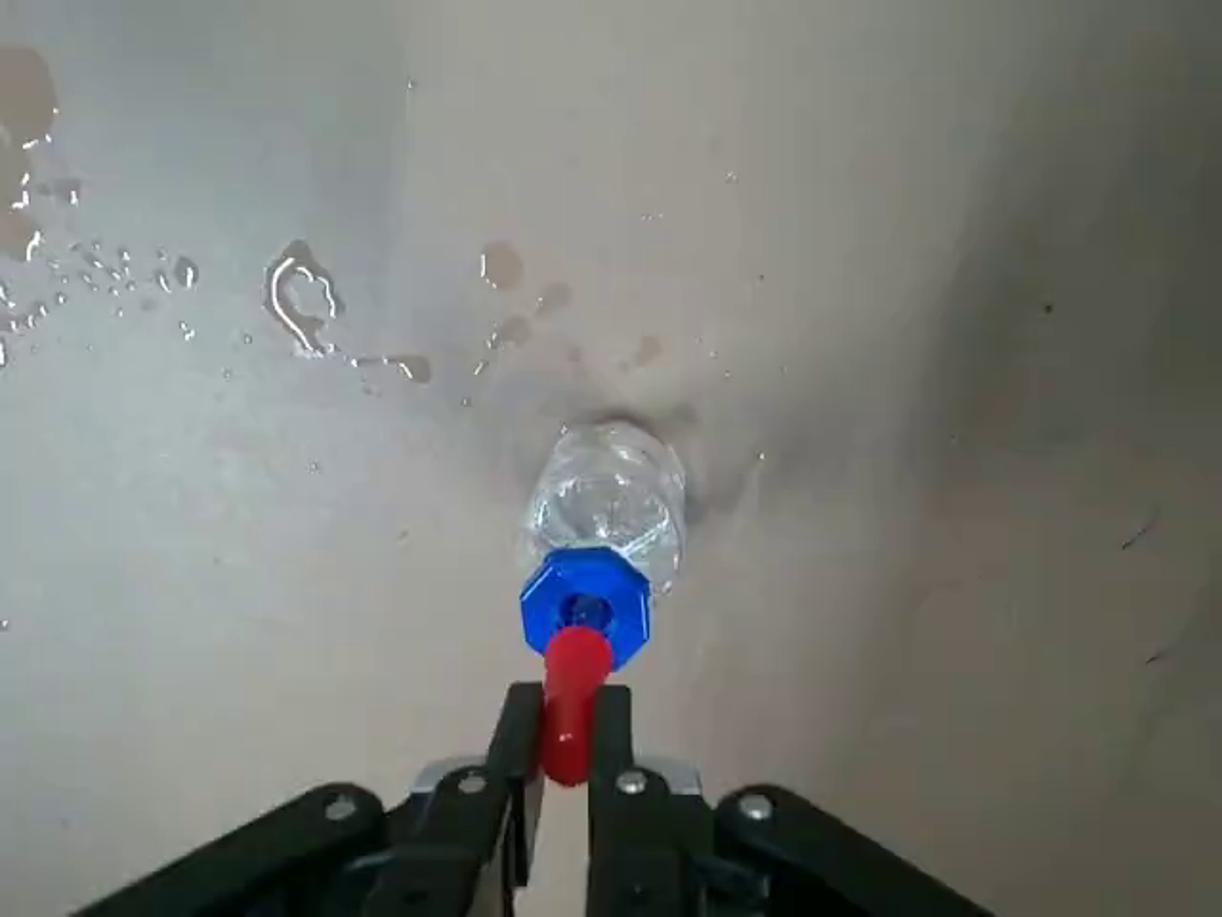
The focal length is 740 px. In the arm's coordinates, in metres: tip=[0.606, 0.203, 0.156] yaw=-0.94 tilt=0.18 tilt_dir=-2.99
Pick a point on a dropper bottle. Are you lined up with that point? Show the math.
Dropper bottle: pixel (606, 501)
Going straight down, the gripper lands at: (592, 635)
Error right in the picture ≈ -0.001 m
Error up in the picture ≈ 0.017 m
Picture right, in the arm's axes = (cos(yaw), sin(yaw)) = (cos(-0.94), sin(-0.94)) = (0.590, -0.808)
Picture up, in the arm's axes = (-sin(yaw), cos(yaw)) = (0.808, 0.590)
Move = error right × picture right + error up × picture up = -0.001 × (0.590, -0.808) + 0.017 × (0.808, 0.590) = (0.013, 0.011) m
New position = tip + move = (0.606, 0.203) + (0.013, 0.011) = (0.619, 0.214) m
Length of the move = √(0.013² + 0.011²) = 0.017 m
Lined up (within 0.02 m)? 0.017 < 0.02, so yes
